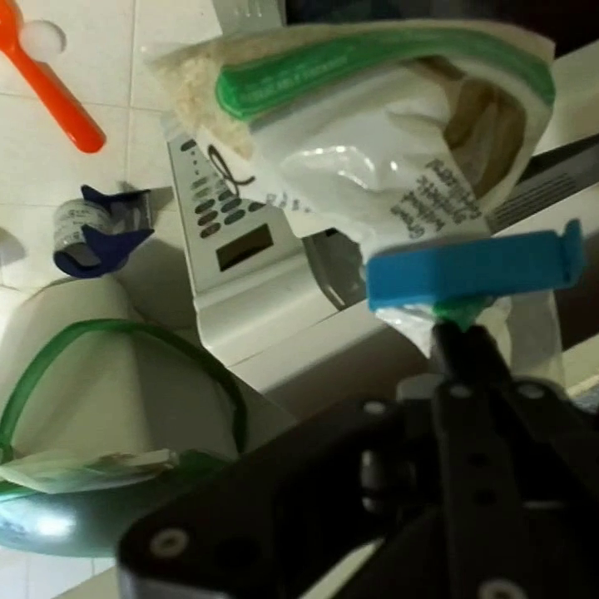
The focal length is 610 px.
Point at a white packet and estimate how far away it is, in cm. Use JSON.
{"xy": [343, 171], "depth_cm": 15.1}
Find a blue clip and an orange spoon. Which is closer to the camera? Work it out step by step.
Blue clip: pixel (467, 268), depth ≈ 15.3 cm
Orange spoon: pixel (48, 91), depth ≈ 46.6 cm
Compare the depths: 15.3 < 46.6
Answer: blue clip
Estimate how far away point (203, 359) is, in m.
0.67
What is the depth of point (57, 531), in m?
0.50
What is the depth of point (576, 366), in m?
0.31
